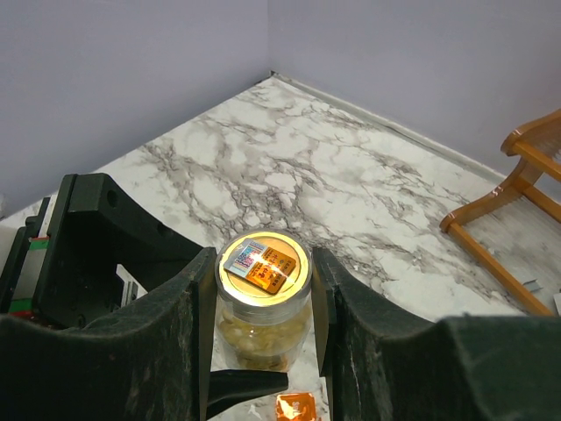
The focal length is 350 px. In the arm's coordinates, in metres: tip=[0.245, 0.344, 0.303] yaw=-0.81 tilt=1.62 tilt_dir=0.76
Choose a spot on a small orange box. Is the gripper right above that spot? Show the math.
Small orange box: pixel (294, 407)
Going straight down, the gripper lands at: (266, 254)
Gap right in the picture ≈ 0.022 m
Gap up in the picture ≈ 0.000 m
Picture right, in the arm's axes = (cos(yaw), sin(yaw)) = (cos(-0.81), sin(-0.81)) = (0.689, -0.724)
Picture up, in the arm's axes = (-sin(yaw), cos(yaw)) = (0.724, 0.689)
Move = gap right × picture right + gap up × picture up = 0.022 × (0.689, -0.724) + 0.000 × (0.724, 0.689) = (0.015, -0.016) m
Goal = tip + move = (0.245, 0.344) + (0.015, -0.016) = (0.260, 0.328) m
Distance to move = √(0.015² + (-0.016)²) = 0.022 m
Lined up (within 0.02 m)? 0.022 ≥ 0.02, so no
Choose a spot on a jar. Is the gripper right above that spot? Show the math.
Jar: pixel (264, 324)
Going straight down, the gripper lands at: (266, 254)
Gap right in the picture ≈ 0.000 m
Gap up in the picture ≈ -0.029 m
Picture right, in the arm's axes = (cos(yaw), sin(yaw)) = (cos(-0.81), sin(-0.81)) = (0.689, -0.724)
Picture up, in the arm's axes = (-sin(yaw), cos(yaw)) = (0.724, 0.689)
Move = gap right × picture right + gap up × picture up = 0.000 × (0.689, -0.724) + (-0.029) × (0.724, 0.689) = (-0.021, -0.020) m
Goal = tip + move = (0.245, 0.344) + (-0.021, -0.020) = (0.224, 0.324) m
Distance to move = √((-0.021)² + (-0.020)²) = 0.029 m
Lined up (within 0.02 m)? 0.029 ≥ 0.02, so no
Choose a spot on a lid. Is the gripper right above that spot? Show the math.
Lid: pixel (256, 306)
Going straight down, the gripper lands at: (266, 254)
Gap right in the picture ≈ -0.003 m
Gap up in the picture ≈ -0.028 m
Picture right, in the arm's axes = (cos(yaw), sin(yaw)) = (cos(-0.81), sin(-0.81)) = (0.689, -0.724)
Picture up, in the arm's axes = (-sin(yaw), cos(yaw)) = (0.724, 0.689)
Move = gap right × picture right + gap up × picture up = -0.003 × (0.689, -0.724) + (-0.028) × (0.724, 0.689) = (-0.022, -0.017) m
Goal = tip + move = (0.245, 0.344) + (-0.022, -0.017) = (0.223, 0.327) m
Distance to move = √((-0.022)² + (-0.017)²) = 0.028 m
Lined up (within 0.02 m)? 0.028 ≥ 0.02, so no
